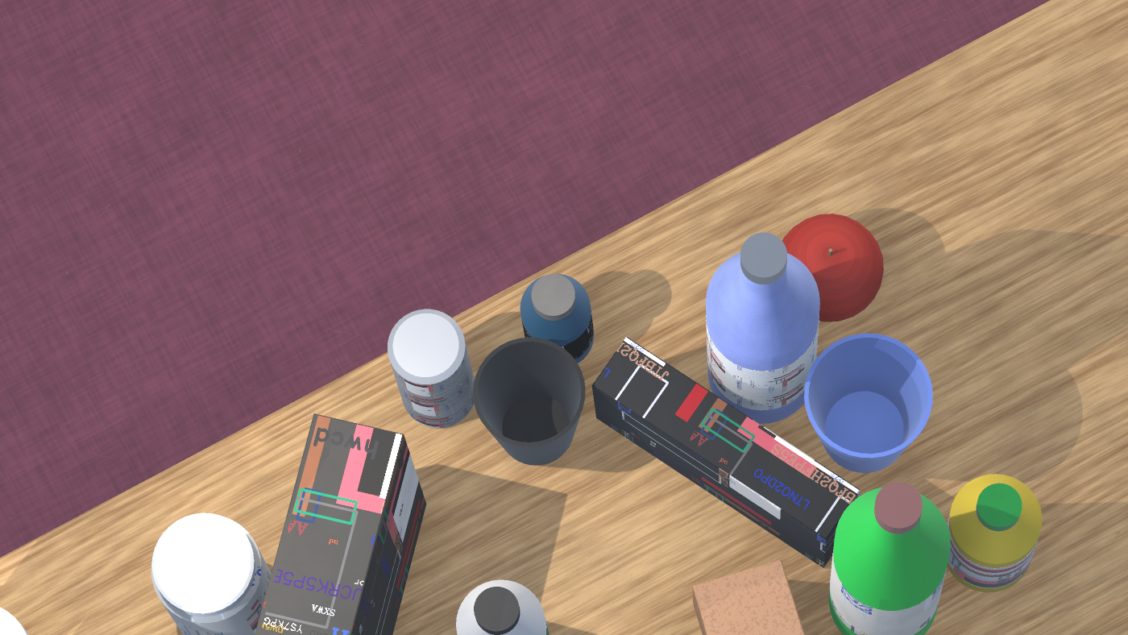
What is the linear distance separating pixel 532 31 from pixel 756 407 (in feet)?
3.052

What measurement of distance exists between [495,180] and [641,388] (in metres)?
0.890

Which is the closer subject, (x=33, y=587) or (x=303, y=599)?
(x=303, y=599)

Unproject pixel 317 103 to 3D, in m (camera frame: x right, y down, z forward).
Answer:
(-0.221, -0.191, 3.809)

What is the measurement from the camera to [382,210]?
148.86 inches

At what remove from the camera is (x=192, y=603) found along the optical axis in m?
2.842

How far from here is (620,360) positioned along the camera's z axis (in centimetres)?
292.3

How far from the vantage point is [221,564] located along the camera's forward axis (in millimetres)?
2848

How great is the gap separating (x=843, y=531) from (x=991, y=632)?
0.227m

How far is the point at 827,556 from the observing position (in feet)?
9.698

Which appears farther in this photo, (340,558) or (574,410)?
(574,410)

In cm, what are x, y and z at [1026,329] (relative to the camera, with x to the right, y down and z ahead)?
(32.7, 0.8, 301.6)

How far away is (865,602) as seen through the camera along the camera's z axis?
110.60 inches

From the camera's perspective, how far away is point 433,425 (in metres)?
3.004

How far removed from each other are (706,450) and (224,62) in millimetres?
1052

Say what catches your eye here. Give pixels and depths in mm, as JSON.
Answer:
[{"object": "cup", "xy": [530, 398], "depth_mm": 3013}]

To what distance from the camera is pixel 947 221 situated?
303.9 cm

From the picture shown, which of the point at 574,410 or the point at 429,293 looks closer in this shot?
the point at 574,410
